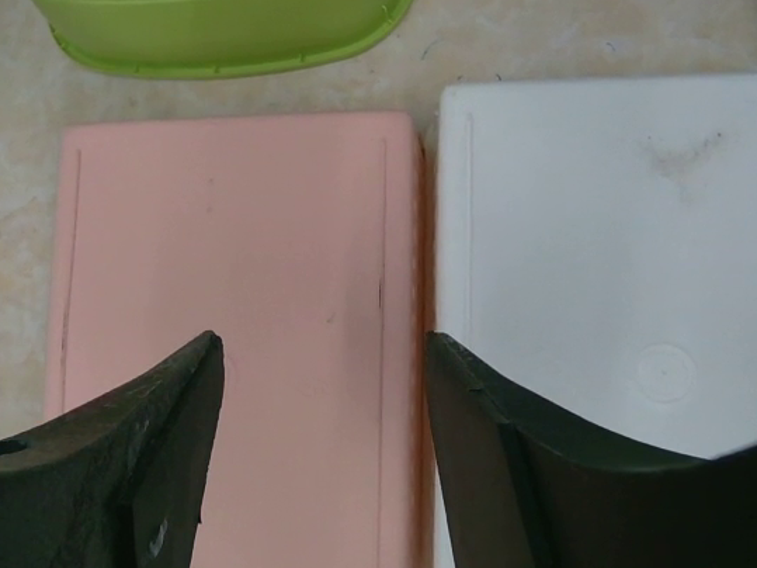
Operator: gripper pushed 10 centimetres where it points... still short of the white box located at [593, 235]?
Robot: no
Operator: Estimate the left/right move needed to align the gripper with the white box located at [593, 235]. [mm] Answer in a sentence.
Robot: The left-right offset of the white box located at [593, 235] with respect to the end effector is 116 millimetres right.
